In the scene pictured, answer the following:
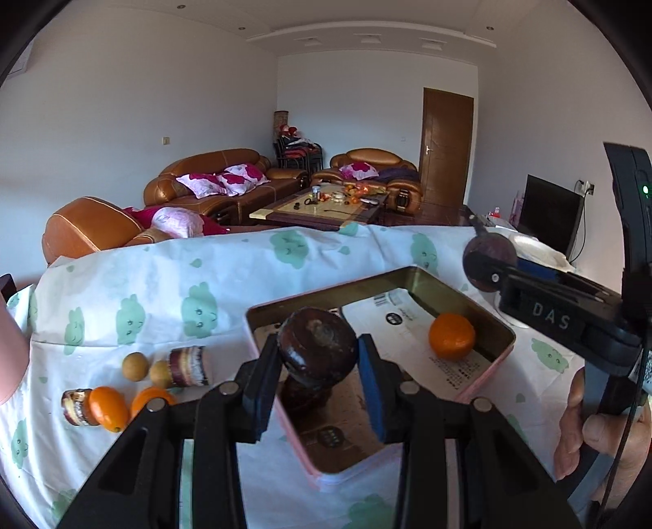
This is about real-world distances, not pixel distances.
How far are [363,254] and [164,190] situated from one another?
2.36m

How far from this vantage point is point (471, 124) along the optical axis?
9.937 feet

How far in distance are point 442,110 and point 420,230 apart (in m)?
4.34

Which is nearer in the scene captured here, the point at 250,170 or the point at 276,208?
the point at 276,208

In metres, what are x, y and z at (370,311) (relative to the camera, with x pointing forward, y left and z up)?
(0.266, -0.056, -0.036)

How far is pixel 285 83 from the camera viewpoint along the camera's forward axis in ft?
11.55

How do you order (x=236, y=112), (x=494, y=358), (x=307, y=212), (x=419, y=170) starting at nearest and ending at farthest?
(x=494, y=358) → (x=307, y=212) → (x=236, y=112) → (x=419, y=170)

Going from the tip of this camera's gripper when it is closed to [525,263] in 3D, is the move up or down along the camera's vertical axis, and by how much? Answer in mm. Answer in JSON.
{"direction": "up", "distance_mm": 47}

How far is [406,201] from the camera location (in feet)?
10.01

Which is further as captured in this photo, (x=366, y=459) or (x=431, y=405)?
(x=366, y=459)

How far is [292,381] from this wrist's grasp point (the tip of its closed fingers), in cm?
5.6

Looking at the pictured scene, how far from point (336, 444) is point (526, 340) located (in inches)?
10.08

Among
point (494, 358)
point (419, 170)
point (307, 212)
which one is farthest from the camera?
point (419, 170)

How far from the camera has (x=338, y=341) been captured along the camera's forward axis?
0.348 feet

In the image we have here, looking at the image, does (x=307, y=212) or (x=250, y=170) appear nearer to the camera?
(x=307, y=212)

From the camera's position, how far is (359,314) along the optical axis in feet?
0.85

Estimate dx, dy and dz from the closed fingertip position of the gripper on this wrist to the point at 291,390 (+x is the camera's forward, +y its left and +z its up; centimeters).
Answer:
(3.0, 1.9, -4.3)

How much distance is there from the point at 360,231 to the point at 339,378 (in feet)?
0.82

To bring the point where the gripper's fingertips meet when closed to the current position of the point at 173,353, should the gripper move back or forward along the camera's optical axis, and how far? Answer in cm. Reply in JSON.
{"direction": "forward", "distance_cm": 3.9}

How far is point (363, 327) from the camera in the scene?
0.811 ft

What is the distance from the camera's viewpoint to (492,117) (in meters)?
2.35

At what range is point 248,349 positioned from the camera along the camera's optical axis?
0.22 metres

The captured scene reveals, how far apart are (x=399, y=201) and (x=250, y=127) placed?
2543 millimetres

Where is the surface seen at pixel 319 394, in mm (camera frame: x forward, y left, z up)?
(153, -1, -77)

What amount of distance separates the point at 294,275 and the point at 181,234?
1.08 meters

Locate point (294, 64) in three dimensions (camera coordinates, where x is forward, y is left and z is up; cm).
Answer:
(327.6, 44.2, 389.1)

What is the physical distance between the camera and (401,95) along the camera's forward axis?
124.38 inches
